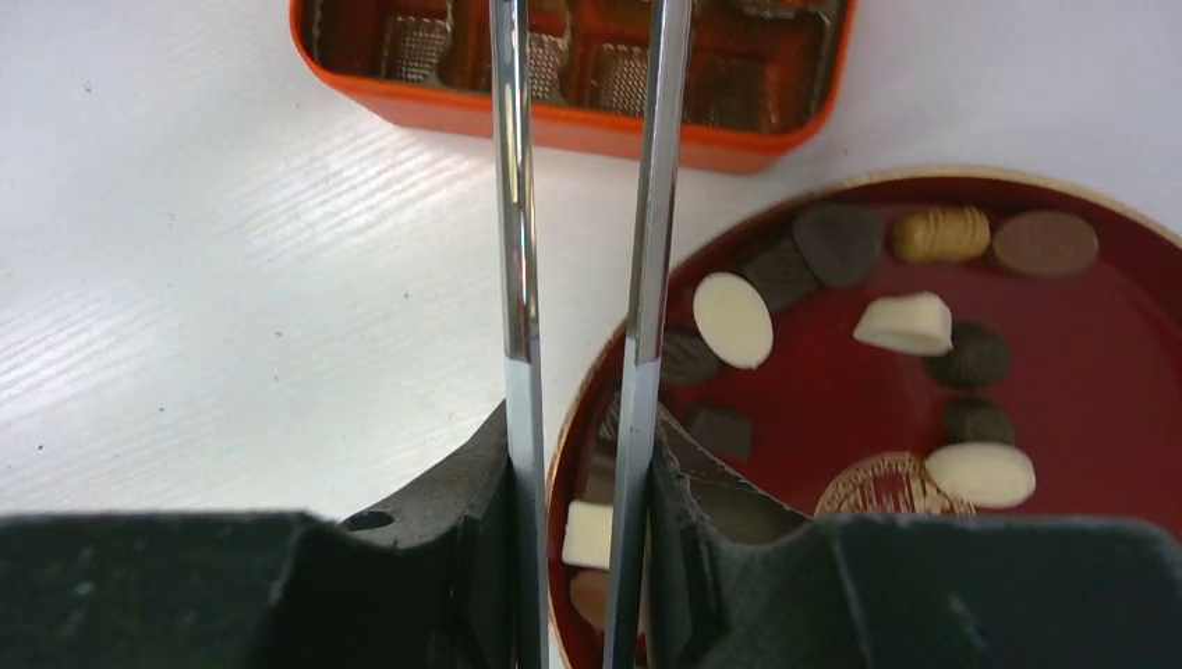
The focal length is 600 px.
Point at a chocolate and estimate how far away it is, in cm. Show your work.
Location: (732, 318)
Edge pixels: (701, 281), (766, 358)
Apparent size = √((766 - 701)² + (358 - 281)²) = 101 px
Physical size ≈ 4.0 cm
Depth = focal length · physical size / apparent size = 600 · 4.0 / 101 = 23.8 cm
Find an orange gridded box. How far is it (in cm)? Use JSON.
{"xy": [558, 123], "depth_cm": 20.4}
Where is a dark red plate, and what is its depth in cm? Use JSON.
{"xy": [1087, 363], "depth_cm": 24.8}
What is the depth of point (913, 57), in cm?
24.2
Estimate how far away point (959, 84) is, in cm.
24.2
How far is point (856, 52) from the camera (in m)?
0.243
